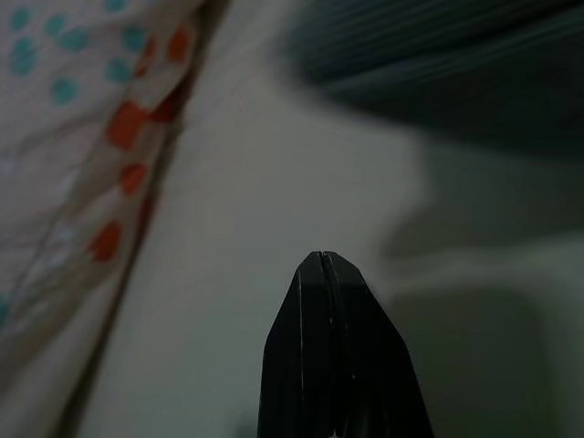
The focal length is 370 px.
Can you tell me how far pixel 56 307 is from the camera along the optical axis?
0.21 meters

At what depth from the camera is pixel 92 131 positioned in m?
0.21

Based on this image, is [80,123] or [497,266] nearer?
[497,266]

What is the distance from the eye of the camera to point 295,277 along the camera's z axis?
89 mm

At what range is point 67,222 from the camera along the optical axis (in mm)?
207

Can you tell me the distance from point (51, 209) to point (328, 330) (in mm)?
192

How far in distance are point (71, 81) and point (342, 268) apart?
199 millimetres

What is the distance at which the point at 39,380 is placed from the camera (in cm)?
20.7

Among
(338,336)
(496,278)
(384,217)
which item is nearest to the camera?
(338,336)

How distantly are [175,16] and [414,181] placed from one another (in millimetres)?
204

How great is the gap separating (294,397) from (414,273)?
6.6cm

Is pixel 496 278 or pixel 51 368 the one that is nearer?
pixel 496 278

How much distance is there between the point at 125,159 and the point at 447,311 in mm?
203

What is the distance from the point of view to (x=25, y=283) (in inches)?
7.96

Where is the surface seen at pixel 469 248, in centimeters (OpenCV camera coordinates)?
(5.4, 0.8, 11.0)

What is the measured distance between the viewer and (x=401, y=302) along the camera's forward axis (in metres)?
0.12

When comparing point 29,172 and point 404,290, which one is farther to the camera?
point 29,172

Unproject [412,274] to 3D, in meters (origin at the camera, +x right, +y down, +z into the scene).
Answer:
(0.039, 0.017, 0.116)

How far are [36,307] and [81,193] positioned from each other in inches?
2.64

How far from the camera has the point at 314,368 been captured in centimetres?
6.7

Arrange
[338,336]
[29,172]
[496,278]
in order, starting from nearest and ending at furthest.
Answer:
[338,336] < [496,278] < [29,172]

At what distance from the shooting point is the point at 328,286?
0.09 meters

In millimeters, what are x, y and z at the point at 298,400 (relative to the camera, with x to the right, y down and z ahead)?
(2, 31, 63)
